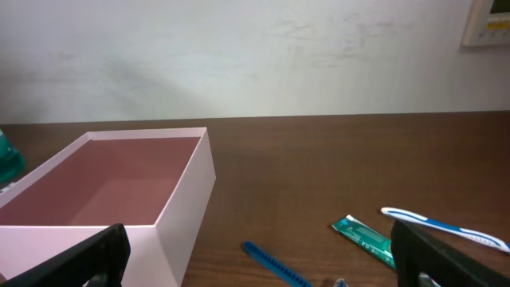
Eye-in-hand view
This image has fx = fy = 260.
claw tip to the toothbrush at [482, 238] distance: 0.314 meters
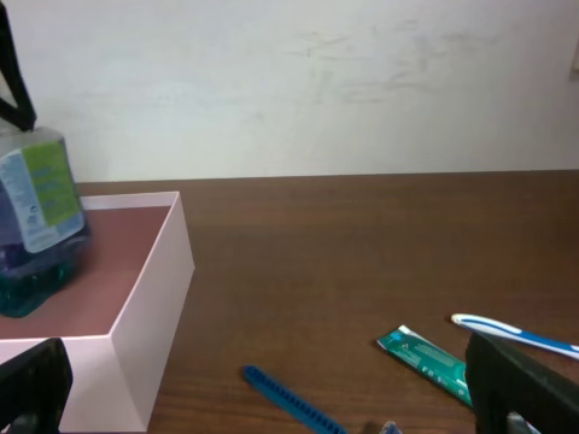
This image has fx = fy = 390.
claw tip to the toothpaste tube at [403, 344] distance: 0.243 meters
